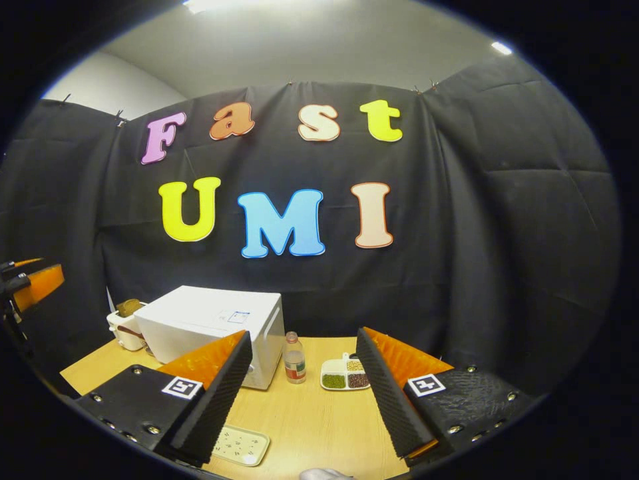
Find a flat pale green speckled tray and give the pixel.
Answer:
[240,445]

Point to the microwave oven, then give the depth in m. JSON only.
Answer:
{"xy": [208, 327], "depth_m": 0.411}

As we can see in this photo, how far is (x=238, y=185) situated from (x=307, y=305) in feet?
2.097

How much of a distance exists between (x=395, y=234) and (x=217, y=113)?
1050 millimetres

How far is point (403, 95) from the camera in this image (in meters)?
0.813

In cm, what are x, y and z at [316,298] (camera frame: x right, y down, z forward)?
(-1.0, 27.5, 85.8)

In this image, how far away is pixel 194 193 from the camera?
80.6 cm

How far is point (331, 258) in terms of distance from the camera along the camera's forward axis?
853mm

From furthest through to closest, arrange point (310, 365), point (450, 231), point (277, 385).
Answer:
point (450, 231) > point (310, 365) > point (277, 385)

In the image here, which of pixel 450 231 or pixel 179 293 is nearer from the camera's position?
pixel 179 293

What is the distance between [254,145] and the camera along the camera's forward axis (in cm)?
80.7

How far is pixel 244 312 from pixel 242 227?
1.468ft

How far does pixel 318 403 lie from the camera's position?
0.396m

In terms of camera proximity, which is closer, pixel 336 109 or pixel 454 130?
pixel 454 130

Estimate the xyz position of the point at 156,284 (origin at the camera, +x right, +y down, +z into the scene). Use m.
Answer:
(-0.820, 0.251, 0.823)

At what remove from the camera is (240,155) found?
807 millimetres

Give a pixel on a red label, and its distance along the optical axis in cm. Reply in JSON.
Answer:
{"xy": [295, 375], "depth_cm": 47.4}

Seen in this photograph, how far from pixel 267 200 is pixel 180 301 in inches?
21.36

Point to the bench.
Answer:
[309,413]

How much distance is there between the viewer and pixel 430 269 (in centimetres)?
84.4

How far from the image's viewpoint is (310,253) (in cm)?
85.3
